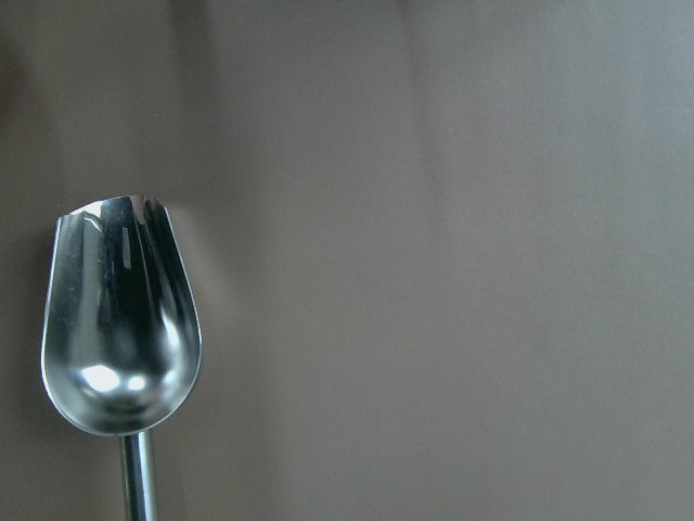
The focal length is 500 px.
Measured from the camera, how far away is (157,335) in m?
0.316

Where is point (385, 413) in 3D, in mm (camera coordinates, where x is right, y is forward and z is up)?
(25, 342, -105)

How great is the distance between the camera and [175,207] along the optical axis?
33.2cm

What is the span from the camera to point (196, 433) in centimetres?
34.2

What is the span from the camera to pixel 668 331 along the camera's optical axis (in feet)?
1.115

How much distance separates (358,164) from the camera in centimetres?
33.2

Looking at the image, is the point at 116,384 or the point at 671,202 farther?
the point at 671,202

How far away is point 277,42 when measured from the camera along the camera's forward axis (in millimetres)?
327

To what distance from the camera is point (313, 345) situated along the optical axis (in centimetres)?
33.9

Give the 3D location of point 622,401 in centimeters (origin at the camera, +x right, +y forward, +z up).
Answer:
(18.8, 34.3, -9.7)

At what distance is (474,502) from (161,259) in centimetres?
26.7

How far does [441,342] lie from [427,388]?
0.033 m

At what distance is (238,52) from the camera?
0.327 meters

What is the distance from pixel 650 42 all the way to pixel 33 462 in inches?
19.71

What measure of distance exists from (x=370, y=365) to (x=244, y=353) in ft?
0.280

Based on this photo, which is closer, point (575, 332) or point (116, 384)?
point (116, 384)

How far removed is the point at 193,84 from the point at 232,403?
21.4 centimetres

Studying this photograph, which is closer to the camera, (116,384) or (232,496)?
(116,384)

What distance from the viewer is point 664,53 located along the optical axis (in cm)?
32.9

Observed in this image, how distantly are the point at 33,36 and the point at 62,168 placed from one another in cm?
8.7

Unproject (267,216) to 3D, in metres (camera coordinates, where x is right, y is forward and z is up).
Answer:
(-0.054, 0.333, 0.028)
